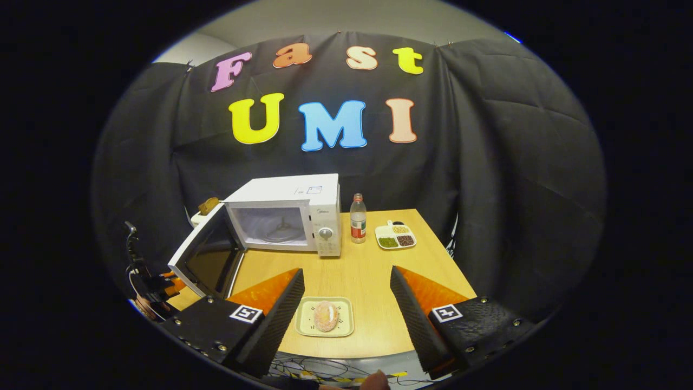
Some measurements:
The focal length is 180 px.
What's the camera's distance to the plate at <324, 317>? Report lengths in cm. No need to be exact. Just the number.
30
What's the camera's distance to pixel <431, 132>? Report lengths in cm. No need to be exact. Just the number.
80
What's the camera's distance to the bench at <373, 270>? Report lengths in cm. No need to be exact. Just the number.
52
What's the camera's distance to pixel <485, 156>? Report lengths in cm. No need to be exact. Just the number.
61
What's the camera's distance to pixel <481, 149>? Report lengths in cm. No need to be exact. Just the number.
63
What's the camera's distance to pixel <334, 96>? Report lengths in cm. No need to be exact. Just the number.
72
